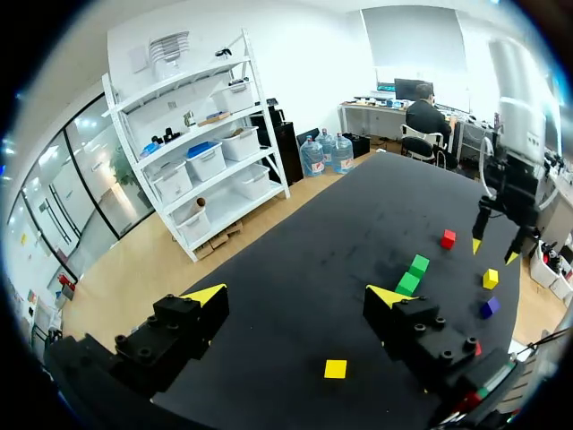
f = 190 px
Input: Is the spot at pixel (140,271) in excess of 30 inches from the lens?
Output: Yes
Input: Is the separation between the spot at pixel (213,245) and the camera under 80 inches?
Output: Yes
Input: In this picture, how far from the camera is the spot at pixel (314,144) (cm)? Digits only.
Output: 203.4
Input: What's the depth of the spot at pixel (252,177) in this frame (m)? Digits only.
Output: 1.720
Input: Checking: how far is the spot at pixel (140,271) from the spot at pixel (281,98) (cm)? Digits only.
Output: 260.5
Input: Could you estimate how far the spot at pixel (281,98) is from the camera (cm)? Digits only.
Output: 195.3
